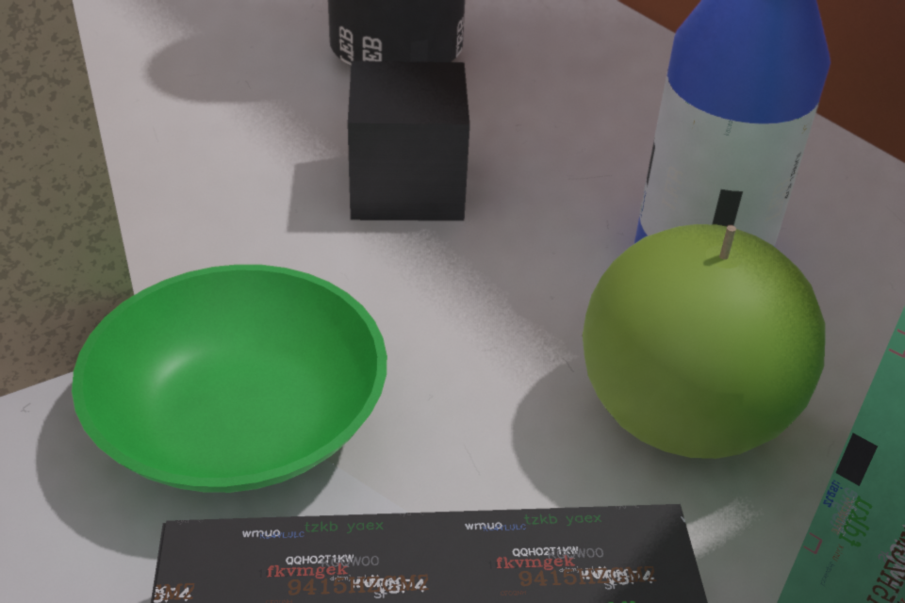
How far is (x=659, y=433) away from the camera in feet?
1.017

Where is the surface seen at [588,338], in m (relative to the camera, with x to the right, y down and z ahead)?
(0.040, 0.011, 0.320)

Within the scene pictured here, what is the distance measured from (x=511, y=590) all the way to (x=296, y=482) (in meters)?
0.086

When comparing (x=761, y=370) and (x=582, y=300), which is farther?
(x=582, y=300)

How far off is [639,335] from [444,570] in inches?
3.35

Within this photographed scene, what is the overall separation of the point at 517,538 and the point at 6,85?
0.176 m

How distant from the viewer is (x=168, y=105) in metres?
0.472

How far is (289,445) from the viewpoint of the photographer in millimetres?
327

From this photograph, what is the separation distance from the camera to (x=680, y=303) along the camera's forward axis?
0.298 metres

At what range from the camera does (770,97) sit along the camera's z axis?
336 mm

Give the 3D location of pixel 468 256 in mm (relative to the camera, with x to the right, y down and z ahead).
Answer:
(6, -17, 404)

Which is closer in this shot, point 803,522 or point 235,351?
point 803,522

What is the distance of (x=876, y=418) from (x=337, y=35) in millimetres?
322

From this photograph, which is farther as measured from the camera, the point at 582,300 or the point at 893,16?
the point at 893,16

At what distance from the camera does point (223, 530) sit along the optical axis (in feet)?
0.894

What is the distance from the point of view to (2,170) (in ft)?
0.971

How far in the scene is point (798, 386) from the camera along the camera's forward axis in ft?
0.990
